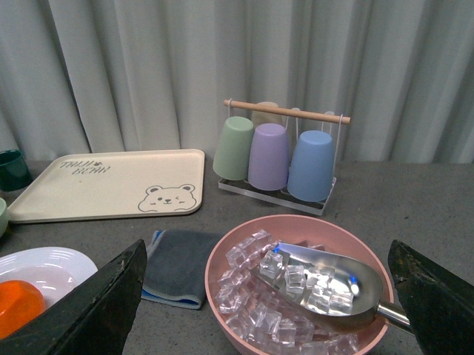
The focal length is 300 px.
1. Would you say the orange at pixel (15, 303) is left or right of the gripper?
I'm going with left.
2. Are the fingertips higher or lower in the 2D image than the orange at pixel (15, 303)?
The fingertips are higher in the 2D image.
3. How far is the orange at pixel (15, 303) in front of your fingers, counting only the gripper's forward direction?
Approximately 14.6 centimetres.
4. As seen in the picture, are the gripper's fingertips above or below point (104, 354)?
The gripper's fingertips appear above point (104, 354) in the picture.
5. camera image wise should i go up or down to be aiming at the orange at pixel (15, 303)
Go down to aim at the orange at pixel (15, 303).
